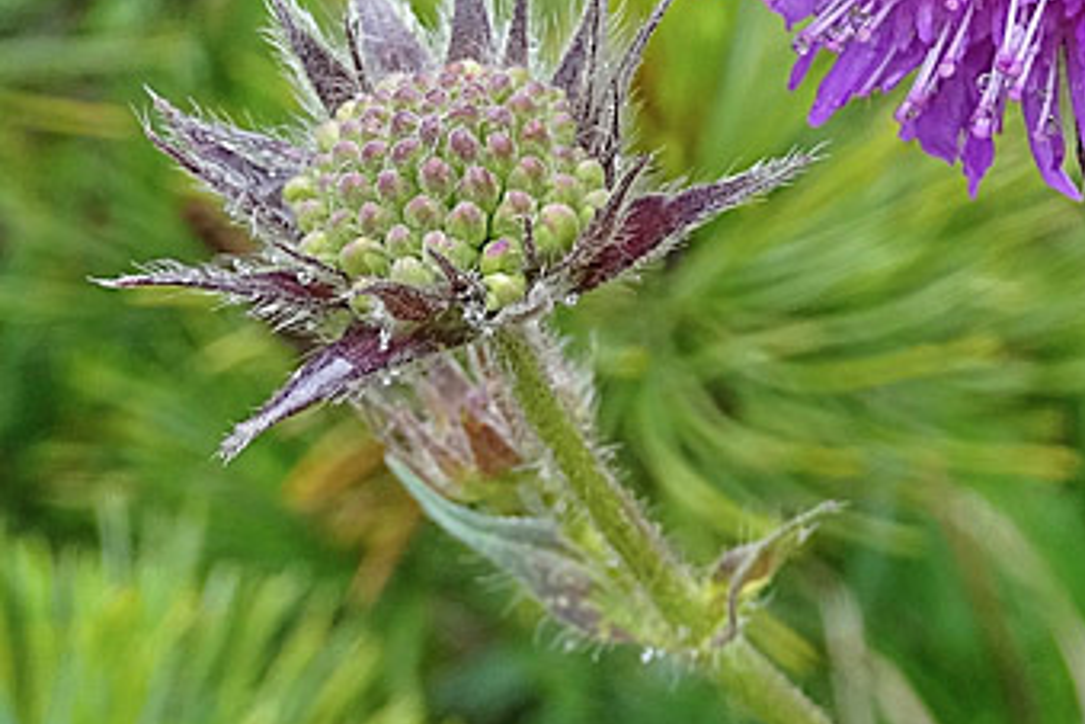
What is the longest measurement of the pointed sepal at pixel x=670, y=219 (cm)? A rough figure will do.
1 cm
